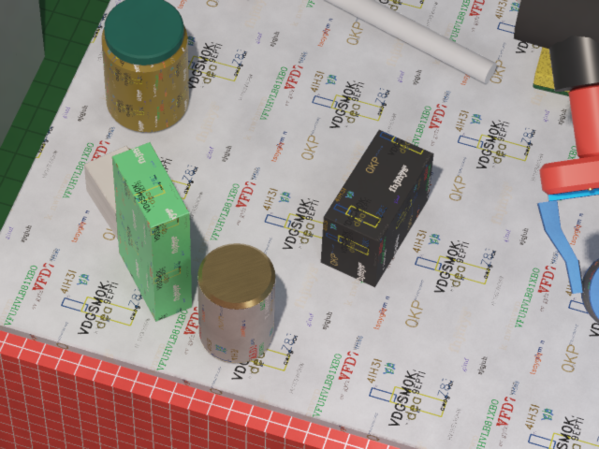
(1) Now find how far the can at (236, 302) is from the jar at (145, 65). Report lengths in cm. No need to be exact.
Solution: ~29 cm
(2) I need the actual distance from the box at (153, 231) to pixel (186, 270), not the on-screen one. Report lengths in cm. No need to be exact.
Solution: ~10 cm
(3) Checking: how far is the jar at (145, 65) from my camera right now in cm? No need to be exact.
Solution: ~229 cm
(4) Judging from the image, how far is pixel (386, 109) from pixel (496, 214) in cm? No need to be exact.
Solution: ~17 cm
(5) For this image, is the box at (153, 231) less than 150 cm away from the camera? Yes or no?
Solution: no
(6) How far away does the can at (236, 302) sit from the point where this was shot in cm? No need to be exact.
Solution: ~215 cm
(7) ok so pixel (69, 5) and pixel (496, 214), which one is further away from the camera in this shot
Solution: pixel (69, 5)
